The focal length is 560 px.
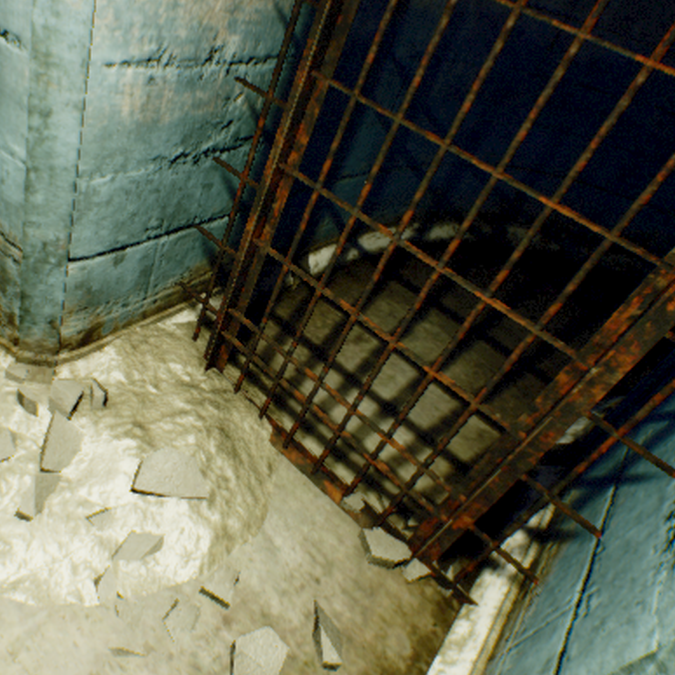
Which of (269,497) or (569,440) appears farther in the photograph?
(569,440)

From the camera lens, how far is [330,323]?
309cm

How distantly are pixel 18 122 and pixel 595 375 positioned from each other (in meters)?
1.70

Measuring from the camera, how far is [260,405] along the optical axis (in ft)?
7.69

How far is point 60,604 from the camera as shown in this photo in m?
1.57

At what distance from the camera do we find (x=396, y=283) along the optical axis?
3676mm

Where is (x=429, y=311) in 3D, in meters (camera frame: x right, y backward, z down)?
(0.54, -3.57, -0.17)

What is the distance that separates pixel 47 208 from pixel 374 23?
158 centimetres

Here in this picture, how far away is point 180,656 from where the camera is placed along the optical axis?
162 cm

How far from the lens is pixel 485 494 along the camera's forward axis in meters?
1.89

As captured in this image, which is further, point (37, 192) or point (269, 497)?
point (269, 497)

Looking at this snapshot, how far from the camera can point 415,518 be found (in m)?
2.25

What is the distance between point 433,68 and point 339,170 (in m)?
0.77

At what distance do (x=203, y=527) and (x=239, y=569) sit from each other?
0.60ft

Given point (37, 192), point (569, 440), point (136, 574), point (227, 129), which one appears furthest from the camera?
point (569, 440)

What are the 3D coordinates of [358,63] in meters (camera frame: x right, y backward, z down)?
(0.08, -2.43, -1.21)

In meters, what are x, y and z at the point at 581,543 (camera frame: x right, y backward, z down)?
(0.71, -1.86, 0.61)

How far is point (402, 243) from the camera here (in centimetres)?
166

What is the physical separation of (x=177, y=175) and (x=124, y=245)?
31cm

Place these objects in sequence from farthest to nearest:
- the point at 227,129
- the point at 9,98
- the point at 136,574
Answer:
the point at 227,129 → the point at 136,574 → the point at 9,98

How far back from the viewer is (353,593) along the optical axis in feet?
6.56

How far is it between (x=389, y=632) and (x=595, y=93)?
3787 mm

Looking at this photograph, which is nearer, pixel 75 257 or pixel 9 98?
pixel 9 98
